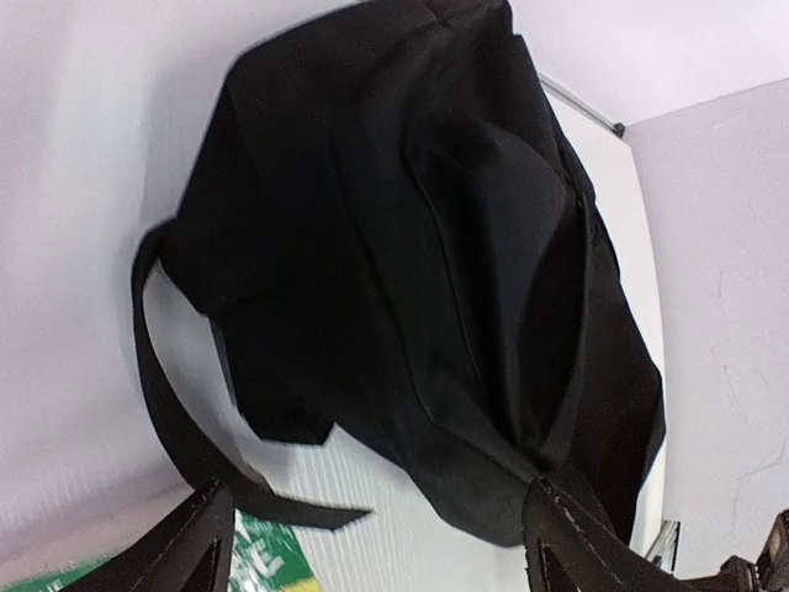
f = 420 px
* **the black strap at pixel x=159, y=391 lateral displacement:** 89 mm to the left
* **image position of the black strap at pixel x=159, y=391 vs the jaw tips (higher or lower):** higher
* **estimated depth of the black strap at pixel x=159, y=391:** 146 mm
